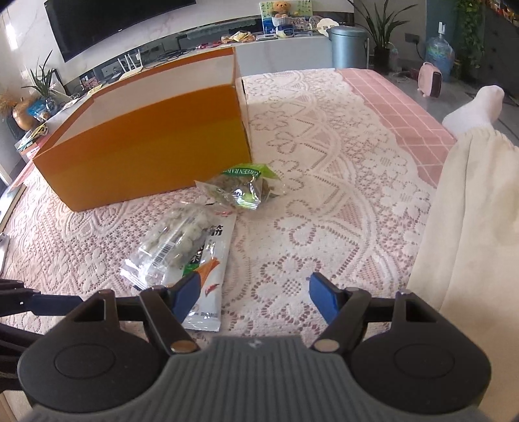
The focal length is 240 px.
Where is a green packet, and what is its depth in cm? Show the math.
Location: (244, 185)
Opposite edges: (214, 199), (277, 175)
Apparent size = sqrt((277 - 214)^2 + (199 - 175)^2) = 67 px
Physical size ≈ 6.4 cm
Distance from the camera = focal length * physical size / apparent size = 240 * 6.4 / 67 = 22.9 cm
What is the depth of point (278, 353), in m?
0.056
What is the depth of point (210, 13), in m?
1.260
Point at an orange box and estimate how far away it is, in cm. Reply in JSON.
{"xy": [170, 126], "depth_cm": 21.9}
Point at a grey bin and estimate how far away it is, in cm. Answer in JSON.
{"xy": [350, 44], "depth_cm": 113.4}
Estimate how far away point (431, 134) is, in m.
0.296
